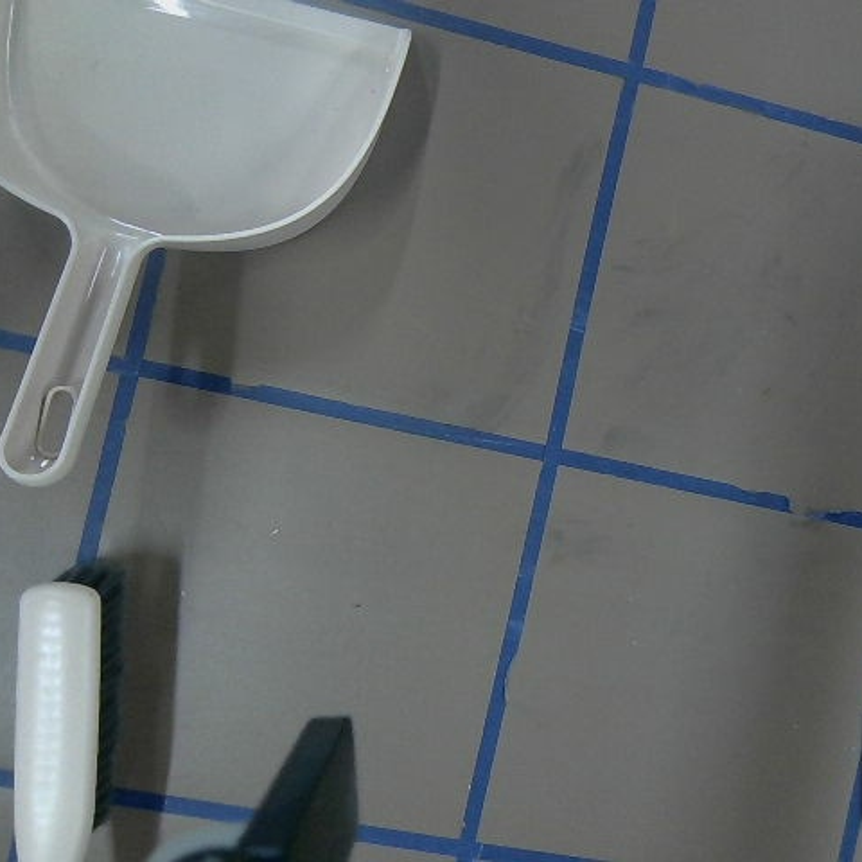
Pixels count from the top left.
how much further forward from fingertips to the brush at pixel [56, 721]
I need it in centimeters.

24.3 cm ahead.

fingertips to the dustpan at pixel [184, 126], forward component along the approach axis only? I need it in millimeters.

About 327 mm.

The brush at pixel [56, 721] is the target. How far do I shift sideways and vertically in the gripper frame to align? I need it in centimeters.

The gripper should go 25.5 cm left and 10.9 cm down.

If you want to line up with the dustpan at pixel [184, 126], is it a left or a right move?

Left, I think.

